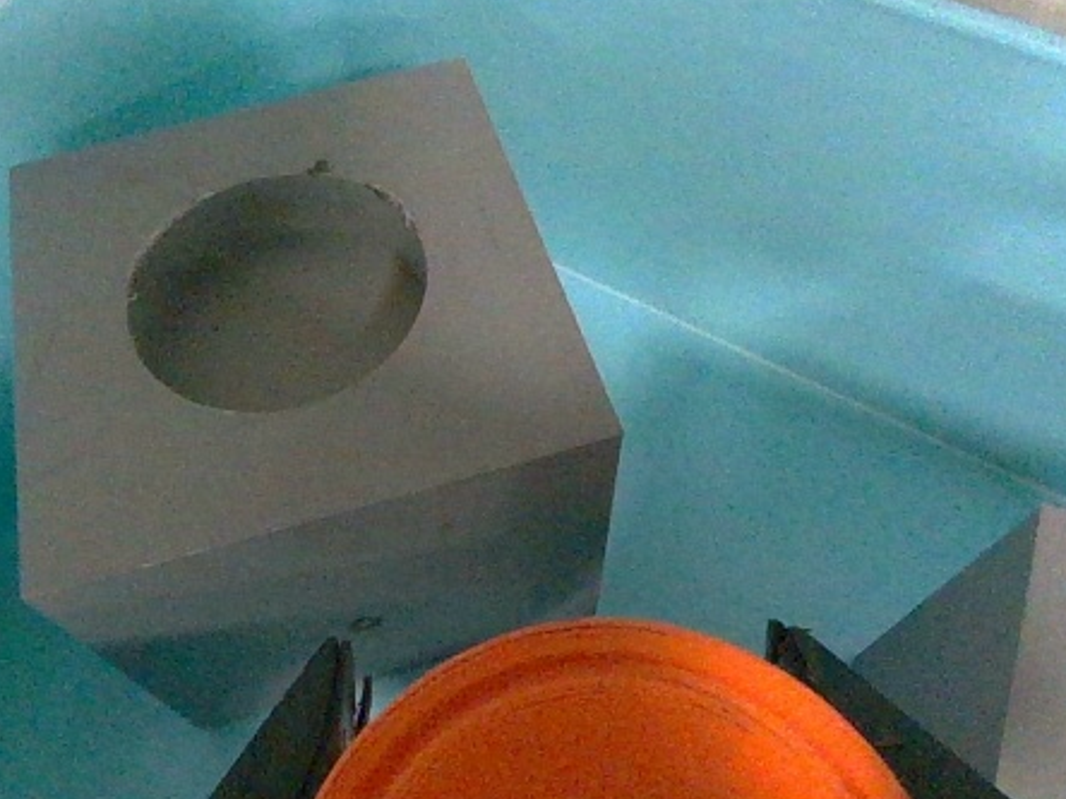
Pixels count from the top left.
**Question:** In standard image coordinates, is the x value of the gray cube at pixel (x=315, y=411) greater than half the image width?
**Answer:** no

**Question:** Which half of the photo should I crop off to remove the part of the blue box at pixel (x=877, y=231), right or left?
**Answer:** right

